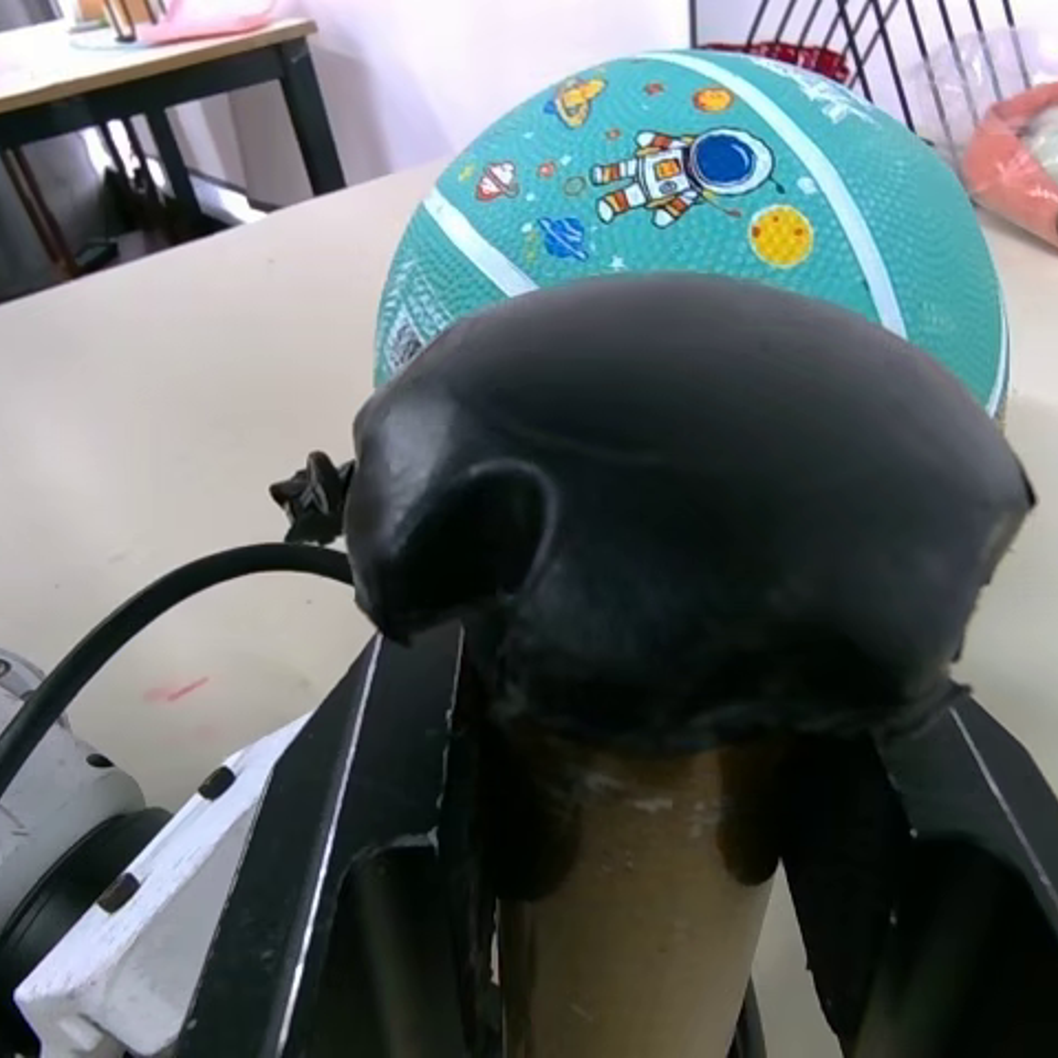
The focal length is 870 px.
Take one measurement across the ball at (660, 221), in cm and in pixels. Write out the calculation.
True span ≈ 13.3 cm
Opposite edges: (419, 209), (984, 239)
Apparent span = sqrt((984 - 419)^2 + (239 - 209)^2) = 566 px
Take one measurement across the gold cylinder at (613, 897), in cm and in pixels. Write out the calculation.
True span ≈ 2.4 cm
Opposite edges: (504, 893), (766, 904)
Apparent span = sqrt((766 - 504)^2 + (904 - 893)^2) = 262 px
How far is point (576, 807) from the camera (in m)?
0.064
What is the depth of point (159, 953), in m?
0.133
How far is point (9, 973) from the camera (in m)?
0.155
